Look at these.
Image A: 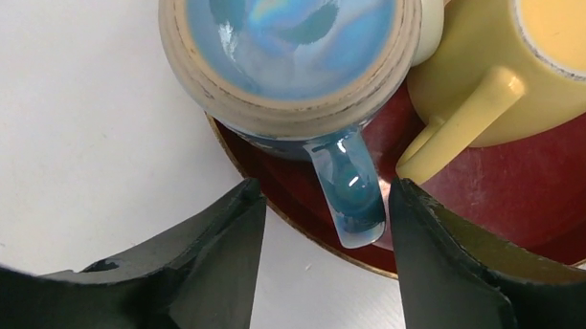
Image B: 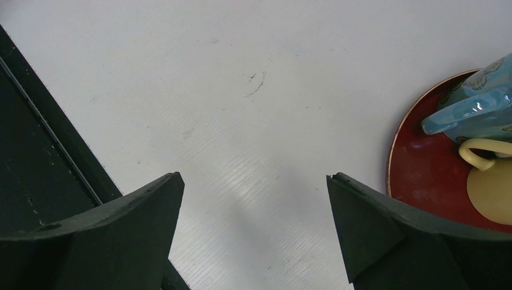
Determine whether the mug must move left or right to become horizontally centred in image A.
left

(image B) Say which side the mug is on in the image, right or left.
right

